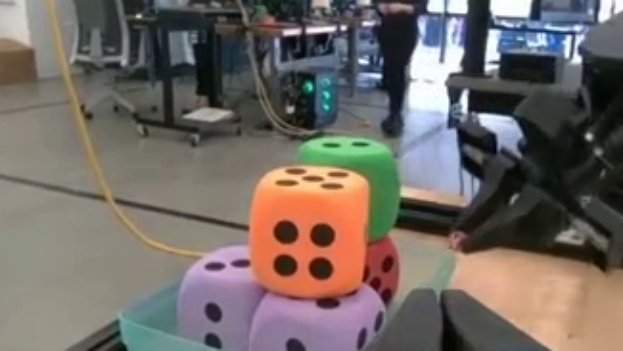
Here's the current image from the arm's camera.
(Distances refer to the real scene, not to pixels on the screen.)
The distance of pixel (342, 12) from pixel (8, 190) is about 294 cm.
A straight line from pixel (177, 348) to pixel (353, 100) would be 506 cm long.
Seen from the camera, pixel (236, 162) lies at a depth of 406 cm.
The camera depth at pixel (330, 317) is 43 cm.
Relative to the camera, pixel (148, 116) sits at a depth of 486 cm.
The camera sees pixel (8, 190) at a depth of 348 cm.
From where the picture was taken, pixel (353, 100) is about 542 cm away.
